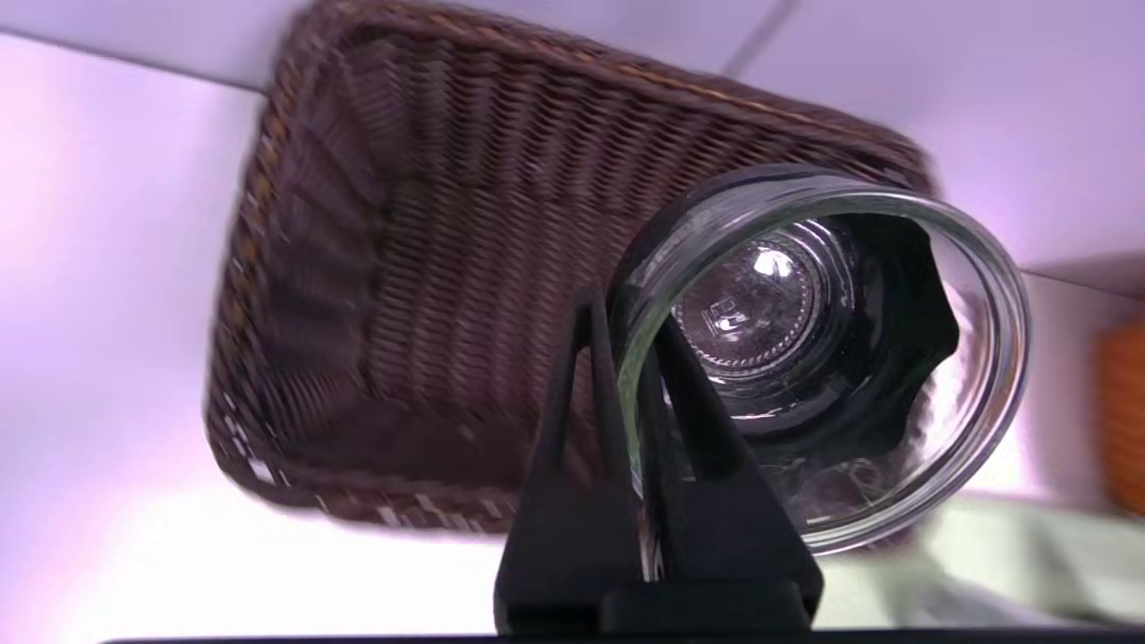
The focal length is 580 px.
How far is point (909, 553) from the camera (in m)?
0.353
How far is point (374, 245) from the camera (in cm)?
29.7
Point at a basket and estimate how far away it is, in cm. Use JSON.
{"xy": [479, 144], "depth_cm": 29.4}
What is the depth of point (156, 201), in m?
0.294
